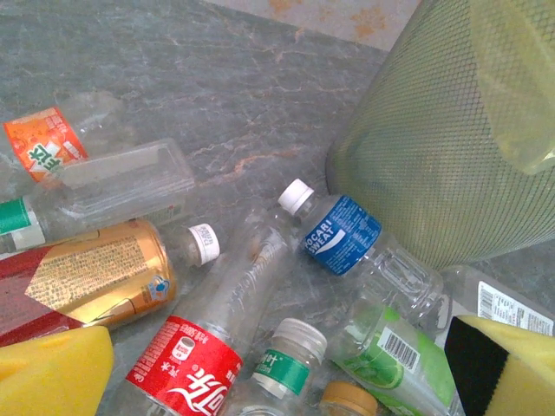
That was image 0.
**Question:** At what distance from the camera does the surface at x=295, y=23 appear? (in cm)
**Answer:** 51.4cm.

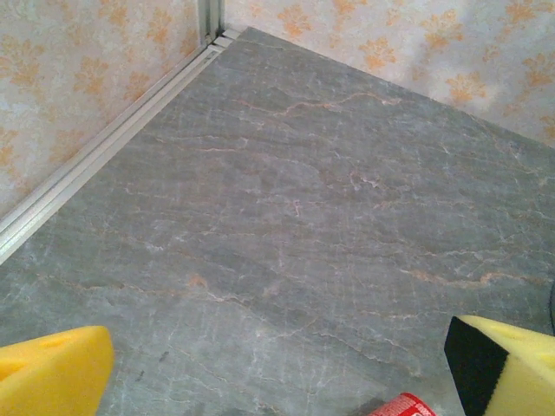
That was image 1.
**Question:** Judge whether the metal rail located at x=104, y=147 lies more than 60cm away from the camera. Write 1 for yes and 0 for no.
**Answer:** 0

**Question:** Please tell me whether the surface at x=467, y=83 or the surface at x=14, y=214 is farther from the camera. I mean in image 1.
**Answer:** The surface at x=467, y=83.

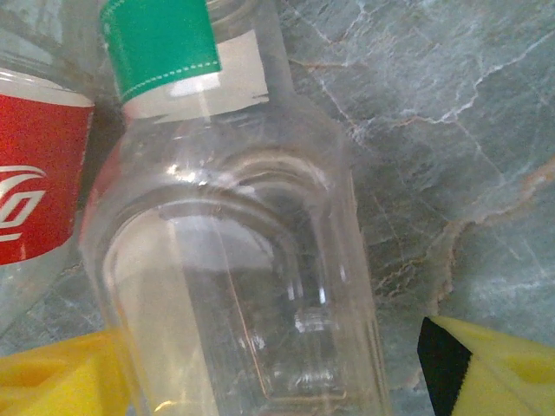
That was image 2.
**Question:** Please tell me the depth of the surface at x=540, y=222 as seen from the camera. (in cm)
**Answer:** 9.7cm.

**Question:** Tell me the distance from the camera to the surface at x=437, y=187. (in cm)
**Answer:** 10.1cm.

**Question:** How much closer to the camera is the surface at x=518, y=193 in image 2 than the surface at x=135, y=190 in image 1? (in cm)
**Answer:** 29.0cm.

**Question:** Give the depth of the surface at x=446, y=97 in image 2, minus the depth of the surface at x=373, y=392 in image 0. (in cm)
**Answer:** -17.2cm.

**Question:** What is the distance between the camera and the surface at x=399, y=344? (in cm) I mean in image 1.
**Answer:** 32.9cm.

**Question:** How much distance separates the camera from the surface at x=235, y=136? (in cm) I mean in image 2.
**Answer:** 9.6cm.

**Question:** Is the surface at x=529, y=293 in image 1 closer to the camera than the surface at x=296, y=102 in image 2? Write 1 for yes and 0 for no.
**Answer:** 0

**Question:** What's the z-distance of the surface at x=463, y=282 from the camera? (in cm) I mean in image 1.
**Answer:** 37.4cm.

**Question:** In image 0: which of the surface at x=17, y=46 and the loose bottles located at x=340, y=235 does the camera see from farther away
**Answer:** The surface at x=17, y=46.

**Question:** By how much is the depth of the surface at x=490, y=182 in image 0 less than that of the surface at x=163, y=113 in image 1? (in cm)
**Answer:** 23.4cm.

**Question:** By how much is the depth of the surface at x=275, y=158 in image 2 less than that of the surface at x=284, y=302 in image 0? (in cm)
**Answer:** 20.4cm.

